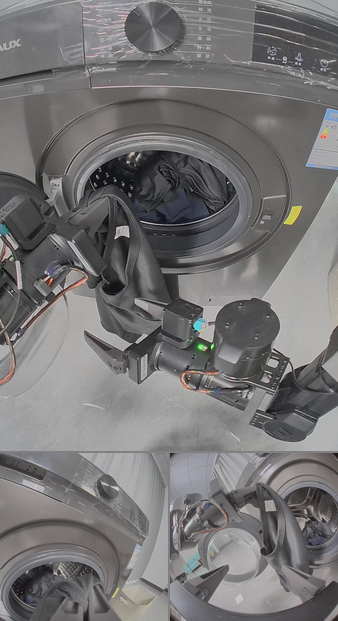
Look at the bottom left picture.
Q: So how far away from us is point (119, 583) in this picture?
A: 32.4 centimeters
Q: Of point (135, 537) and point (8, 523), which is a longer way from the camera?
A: point (135, 537)
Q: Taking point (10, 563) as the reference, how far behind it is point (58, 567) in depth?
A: 35.4 centimeters
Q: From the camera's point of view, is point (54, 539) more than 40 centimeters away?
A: no
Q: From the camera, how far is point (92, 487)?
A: 16.4 centimeters
